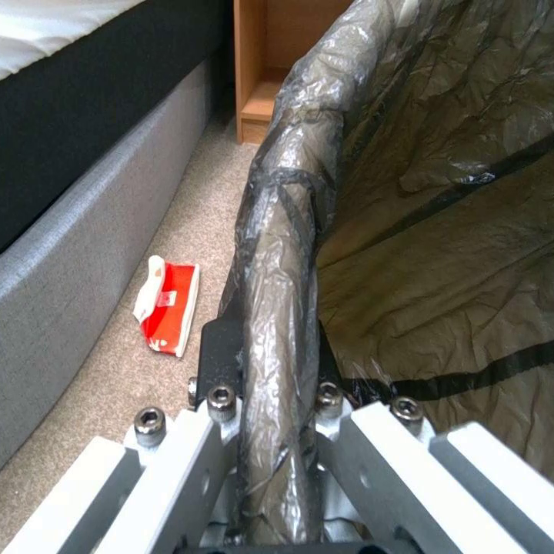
### Planning a pinch grasp: is the red packet at pixel (166,298) narrower than the 200 mm finger gap? Write 1 for yes and 0 for no.
1

### Depth to the red packet at pixel (166,298), please. (in mm) Leave out the unit.
681

